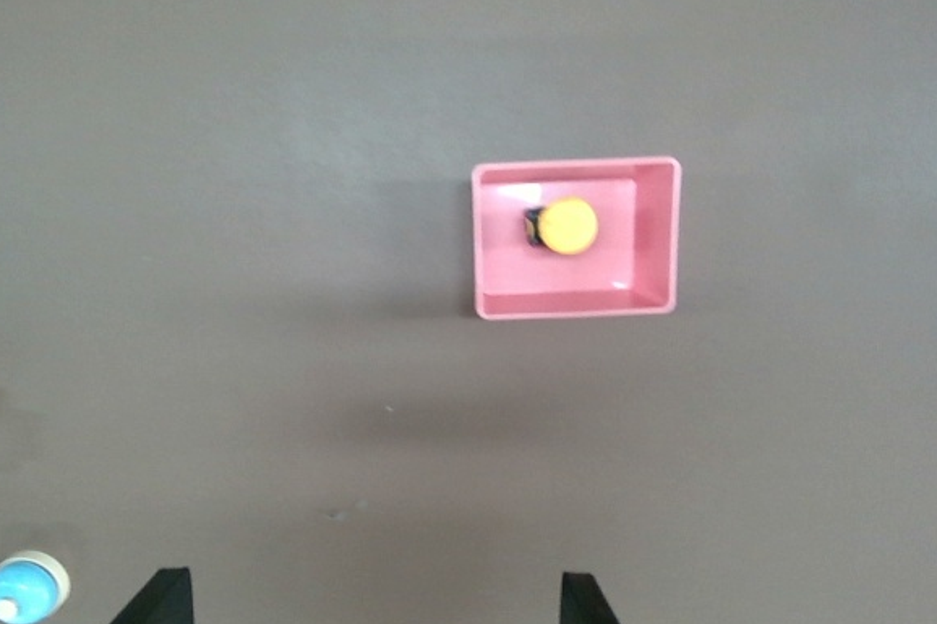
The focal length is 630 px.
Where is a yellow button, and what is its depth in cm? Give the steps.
Location: (569, 224)
Edge pixels: (539, 226), (597, 226)
Size in pixels = 597 - 539 = 58 px
True size ≈ 4.0 cm
Distance from the camera = focal length * true size / size in pixels = 630 * 4.0 / 58 = 43.4 cm
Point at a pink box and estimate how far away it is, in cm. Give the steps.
Location: (623, 276)
Edge pixels: (475, 241), (676, 235)
Size in pixels = sqrt((676 - 475)^2 + (241 - 235)^2) = 201 px
True size ≈ 15.4 cm
Distance from the camera = focal length * true size / size in pixels = 630 * 15.4 / 201 = 48.3 cm
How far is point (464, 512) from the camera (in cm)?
56.6
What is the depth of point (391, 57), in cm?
48.6
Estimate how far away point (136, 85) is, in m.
0.49
